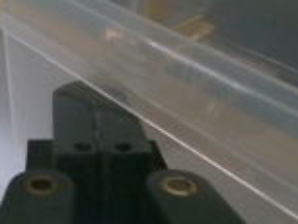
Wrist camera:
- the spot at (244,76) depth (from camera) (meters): 0.072
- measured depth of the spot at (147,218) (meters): 0.072
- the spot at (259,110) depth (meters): 0.071
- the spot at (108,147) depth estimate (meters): 0.081
